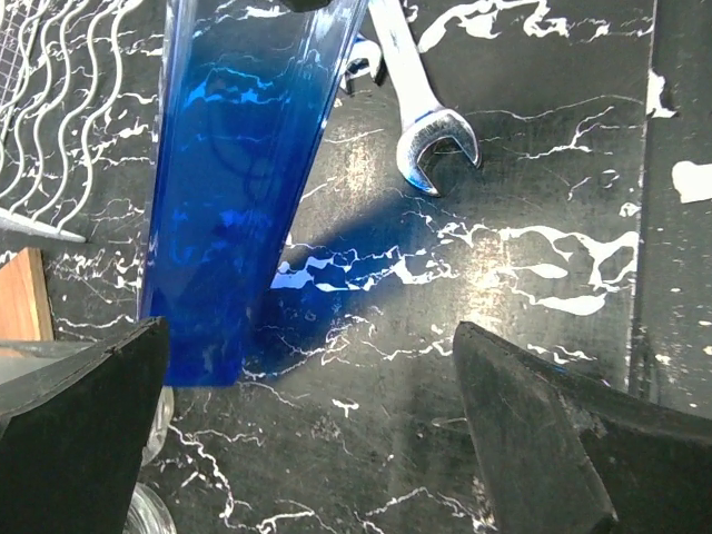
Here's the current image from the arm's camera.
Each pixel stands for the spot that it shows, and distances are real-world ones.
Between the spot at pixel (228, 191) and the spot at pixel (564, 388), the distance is 13.7cm.
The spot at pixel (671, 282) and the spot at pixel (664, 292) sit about 0.5cm from each other.
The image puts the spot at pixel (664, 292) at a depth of 22.1cm.
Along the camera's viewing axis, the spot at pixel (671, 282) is 22.1cm out.
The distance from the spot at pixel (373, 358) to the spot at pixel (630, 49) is 19.6cm.
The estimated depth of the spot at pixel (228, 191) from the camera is 18.4cm.
